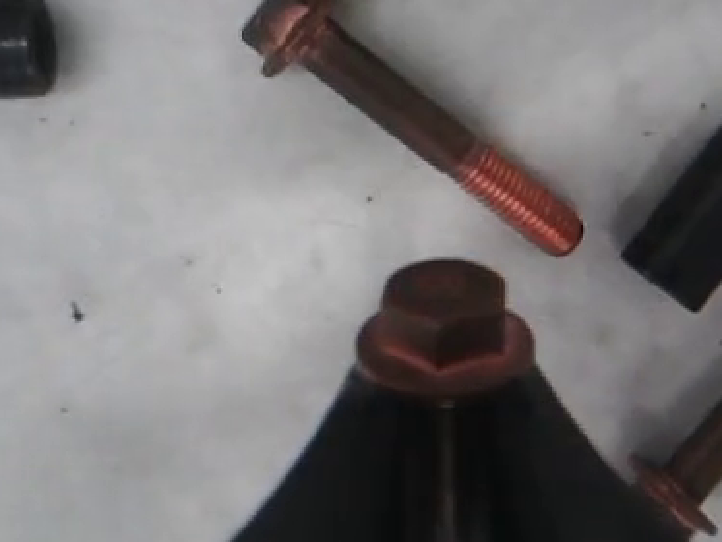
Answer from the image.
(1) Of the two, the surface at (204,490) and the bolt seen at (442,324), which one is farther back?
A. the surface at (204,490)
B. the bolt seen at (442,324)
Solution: A
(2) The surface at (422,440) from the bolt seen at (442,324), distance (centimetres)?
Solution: 1.2 cm
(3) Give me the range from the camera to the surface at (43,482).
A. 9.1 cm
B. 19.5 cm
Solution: B
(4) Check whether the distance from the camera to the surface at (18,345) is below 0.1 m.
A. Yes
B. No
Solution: B
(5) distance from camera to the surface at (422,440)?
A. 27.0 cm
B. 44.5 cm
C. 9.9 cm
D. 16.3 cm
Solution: C
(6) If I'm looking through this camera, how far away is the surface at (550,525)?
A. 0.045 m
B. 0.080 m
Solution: B
